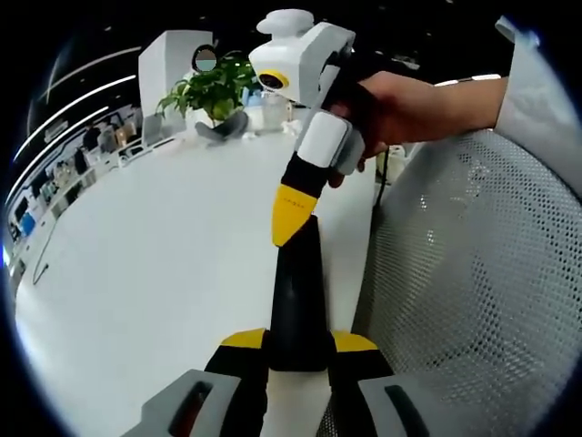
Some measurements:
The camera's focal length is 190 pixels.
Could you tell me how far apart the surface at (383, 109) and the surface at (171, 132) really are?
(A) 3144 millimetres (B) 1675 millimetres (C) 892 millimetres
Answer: (A)
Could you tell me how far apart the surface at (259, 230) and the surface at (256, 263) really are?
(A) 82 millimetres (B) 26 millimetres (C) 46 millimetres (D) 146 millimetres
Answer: (C)
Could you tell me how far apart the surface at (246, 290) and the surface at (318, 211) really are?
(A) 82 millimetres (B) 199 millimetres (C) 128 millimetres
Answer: (C)
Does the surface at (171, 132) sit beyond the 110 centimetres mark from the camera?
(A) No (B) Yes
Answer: (B)
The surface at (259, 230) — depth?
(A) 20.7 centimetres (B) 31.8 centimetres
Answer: (A)
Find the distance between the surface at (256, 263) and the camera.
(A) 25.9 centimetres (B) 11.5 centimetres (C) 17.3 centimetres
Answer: (C)
